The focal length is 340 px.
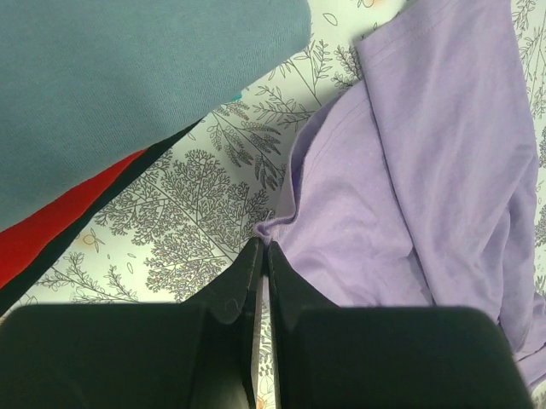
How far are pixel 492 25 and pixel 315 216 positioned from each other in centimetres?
19.3

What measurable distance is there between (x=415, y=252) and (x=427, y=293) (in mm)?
50

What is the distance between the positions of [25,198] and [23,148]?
0.79 inches

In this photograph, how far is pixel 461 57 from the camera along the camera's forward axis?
0.801 ft

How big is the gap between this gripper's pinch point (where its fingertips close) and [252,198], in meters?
0.09

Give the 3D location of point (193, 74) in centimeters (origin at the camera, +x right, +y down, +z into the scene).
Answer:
(-2.6, -4.7, 11.8)

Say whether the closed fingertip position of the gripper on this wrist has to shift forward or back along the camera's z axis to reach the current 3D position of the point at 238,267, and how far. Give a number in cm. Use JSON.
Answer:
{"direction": "back", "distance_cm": 4.1}

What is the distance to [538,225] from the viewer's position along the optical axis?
14.16 inches

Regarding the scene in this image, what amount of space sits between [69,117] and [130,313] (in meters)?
0.10

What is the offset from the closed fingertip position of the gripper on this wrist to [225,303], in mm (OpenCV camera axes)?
(-8, 5, -71)

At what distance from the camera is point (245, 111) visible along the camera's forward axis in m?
0.21

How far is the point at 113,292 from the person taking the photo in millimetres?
231

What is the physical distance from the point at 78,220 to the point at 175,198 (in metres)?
0.06

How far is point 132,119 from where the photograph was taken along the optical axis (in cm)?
11.5

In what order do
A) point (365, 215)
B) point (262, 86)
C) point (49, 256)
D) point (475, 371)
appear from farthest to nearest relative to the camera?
point (365, 215)
point (262, 86)
point (49, 256)
point (475, 371)

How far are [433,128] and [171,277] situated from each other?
0.745ft

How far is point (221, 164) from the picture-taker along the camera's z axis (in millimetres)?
223

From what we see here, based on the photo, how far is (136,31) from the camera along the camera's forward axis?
0.10 m

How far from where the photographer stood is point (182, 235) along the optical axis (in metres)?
0.23

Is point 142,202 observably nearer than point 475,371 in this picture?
No

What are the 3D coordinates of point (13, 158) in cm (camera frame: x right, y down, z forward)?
(-8.0, -1.5, 10.5)

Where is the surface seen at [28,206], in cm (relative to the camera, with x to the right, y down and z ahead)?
(-8.4, 0.0, 11.7)

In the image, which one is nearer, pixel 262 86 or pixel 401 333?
pixel 401 333

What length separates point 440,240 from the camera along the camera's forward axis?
0.29m

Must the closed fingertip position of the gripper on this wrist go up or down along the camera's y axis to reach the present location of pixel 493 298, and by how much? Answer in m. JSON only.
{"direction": "down", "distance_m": 0.076}

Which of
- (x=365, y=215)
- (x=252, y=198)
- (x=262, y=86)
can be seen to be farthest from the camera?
(x=365, y=215)
